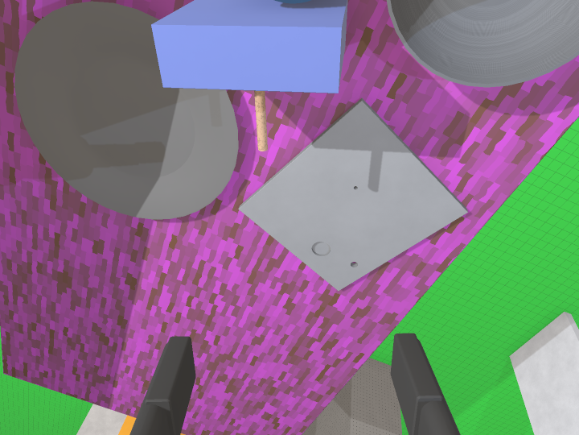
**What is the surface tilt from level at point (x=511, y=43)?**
45°

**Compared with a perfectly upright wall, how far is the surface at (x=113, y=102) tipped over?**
90°

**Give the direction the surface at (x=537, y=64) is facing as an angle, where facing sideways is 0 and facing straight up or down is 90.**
23°

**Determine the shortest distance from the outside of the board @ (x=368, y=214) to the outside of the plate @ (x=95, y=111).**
3.4 cm

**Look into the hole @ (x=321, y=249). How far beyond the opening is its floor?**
0.4 cm

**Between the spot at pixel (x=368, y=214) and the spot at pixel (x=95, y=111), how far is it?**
34.9 cm

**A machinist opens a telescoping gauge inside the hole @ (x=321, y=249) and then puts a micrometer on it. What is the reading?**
2.5 cm

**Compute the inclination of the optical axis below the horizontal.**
53°

